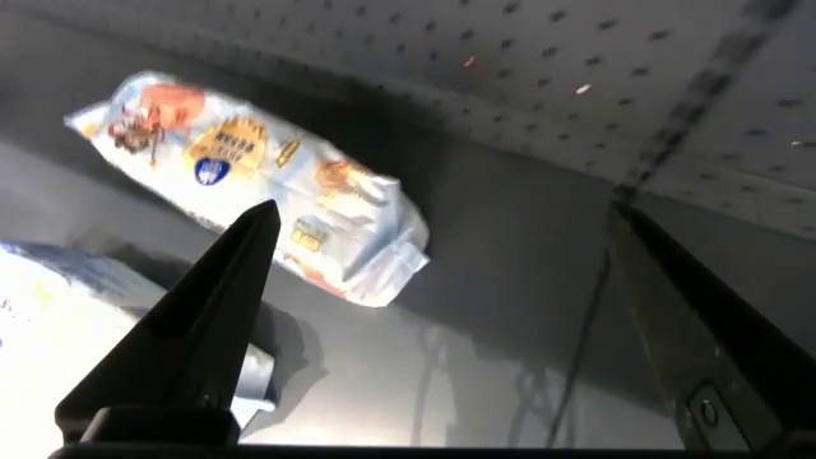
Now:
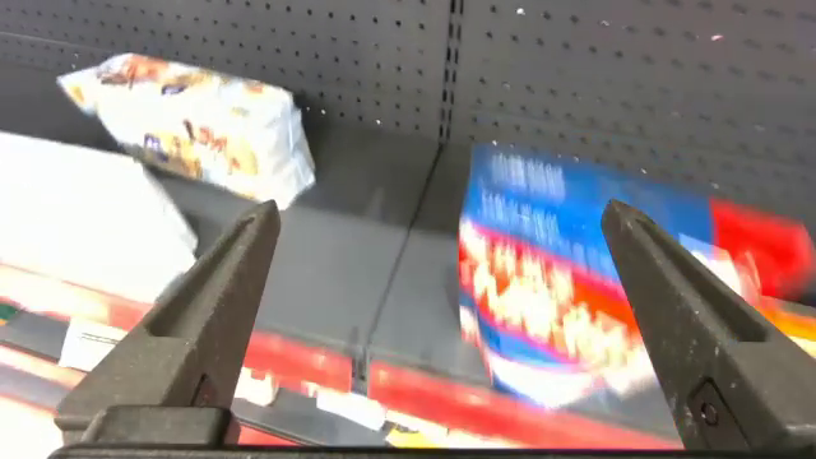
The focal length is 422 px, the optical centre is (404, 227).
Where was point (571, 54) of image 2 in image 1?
out of view
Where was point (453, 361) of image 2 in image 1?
out of view
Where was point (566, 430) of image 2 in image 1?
out of view
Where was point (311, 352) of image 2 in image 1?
out of view
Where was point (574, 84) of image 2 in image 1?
out of view
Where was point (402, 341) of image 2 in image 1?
out of view
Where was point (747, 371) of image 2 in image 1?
on the gripper
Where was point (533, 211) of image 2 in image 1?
out of view
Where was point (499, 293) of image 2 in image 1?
out of view
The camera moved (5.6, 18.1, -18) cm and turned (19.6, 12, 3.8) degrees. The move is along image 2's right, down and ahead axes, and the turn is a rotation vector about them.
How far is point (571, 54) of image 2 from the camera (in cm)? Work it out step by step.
In image 1: out of view, so can't triangulate
Estimated depth ≈ 41.0 cm
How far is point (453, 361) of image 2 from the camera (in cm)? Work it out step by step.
In image 1: out of view, so can't triangulate
Estimated depth ≈ 32.2 cm
